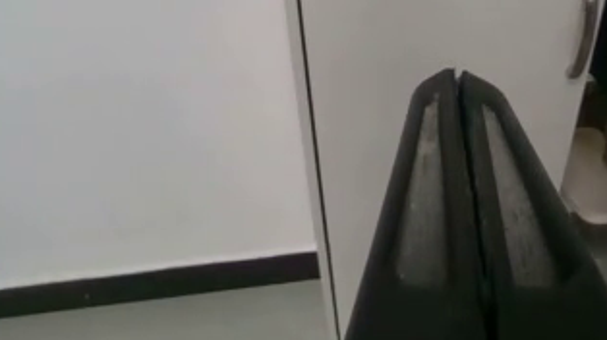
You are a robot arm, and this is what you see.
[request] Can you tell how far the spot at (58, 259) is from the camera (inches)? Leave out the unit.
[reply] 49.7
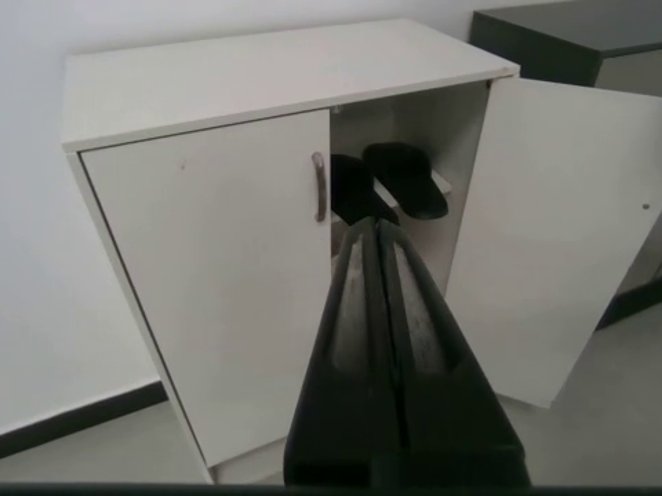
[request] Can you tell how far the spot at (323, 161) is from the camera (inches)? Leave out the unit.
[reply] 24.3
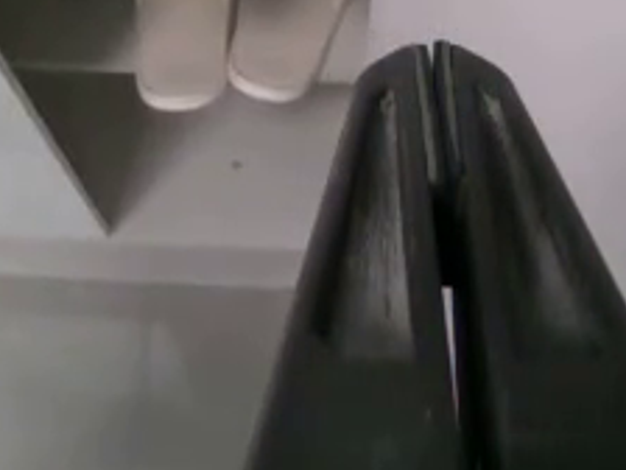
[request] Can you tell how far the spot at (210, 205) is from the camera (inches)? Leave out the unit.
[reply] 40.7
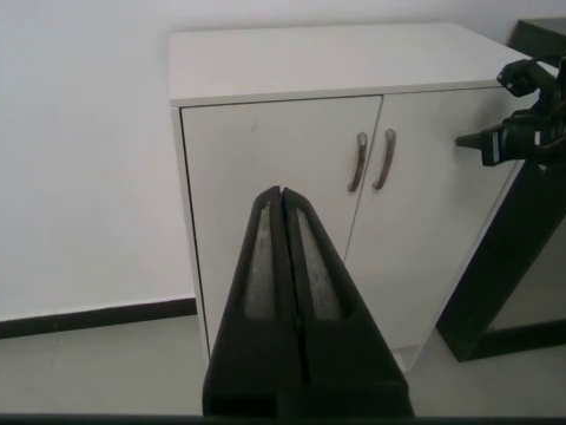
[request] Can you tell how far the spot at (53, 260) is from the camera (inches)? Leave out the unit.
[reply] 39.0
